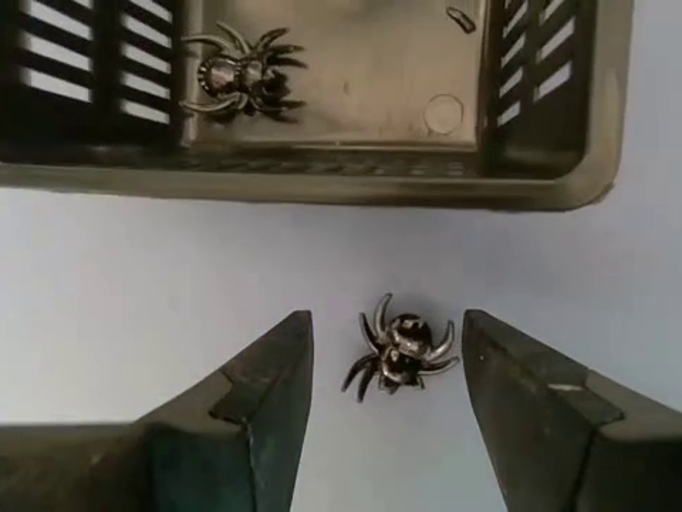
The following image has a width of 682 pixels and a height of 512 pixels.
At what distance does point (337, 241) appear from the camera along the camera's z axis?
131 millimetres

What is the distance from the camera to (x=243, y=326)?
0.461ft

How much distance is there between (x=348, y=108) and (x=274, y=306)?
6.0 cm

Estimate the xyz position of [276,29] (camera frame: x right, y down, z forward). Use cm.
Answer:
(-1.8, -6.3, 12.8)

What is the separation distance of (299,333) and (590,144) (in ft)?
0.193

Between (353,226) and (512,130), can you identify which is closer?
(512,130)

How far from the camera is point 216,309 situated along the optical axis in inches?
5.60

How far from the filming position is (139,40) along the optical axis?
11.9cm

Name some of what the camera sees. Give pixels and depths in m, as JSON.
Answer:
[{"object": "small dark plastic spider", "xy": [395, 350], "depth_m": 0.126}, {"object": "black slotted plastic tray", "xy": [293, 179], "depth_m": 0.076}]

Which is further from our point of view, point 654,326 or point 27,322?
point 27,322

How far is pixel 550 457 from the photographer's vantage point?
2.78 inches

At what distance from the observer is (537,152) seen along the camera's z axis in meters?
0.083

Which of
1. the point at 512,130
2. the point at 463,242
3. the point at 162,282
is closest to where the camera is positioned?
the point at 512,130

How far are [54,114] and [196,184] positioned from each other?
46 millimetres

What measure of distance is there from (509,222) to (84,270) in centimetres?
13.3

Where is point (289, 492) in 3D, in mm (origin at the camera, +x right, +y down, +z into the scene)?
(-9, 41, 81)

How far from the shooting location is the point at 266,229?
0.136 m

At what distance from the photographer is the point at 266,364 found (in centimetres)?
7.6
